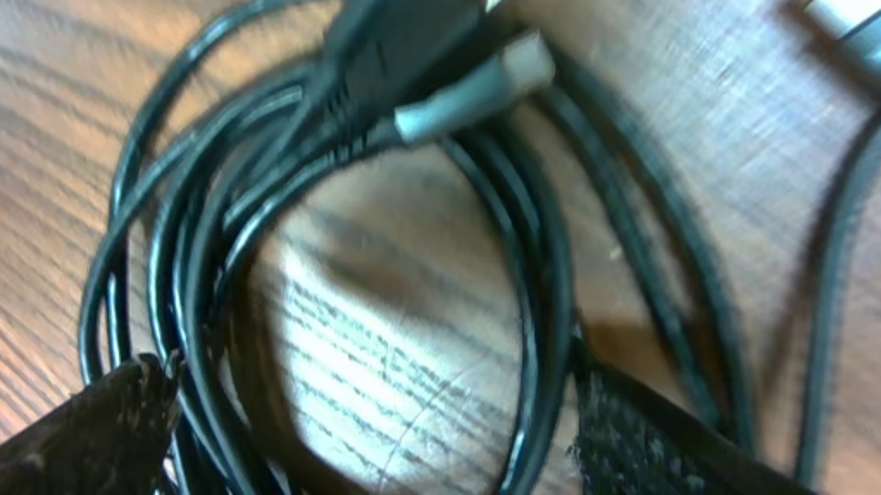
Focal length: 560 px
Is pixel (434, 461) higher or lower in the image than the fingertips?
lower
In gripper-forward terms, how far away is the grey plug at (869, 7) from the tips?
about 2.3 cm
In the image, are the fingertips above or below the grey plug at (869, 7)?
below
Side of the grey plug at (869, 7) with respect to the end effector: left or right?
right
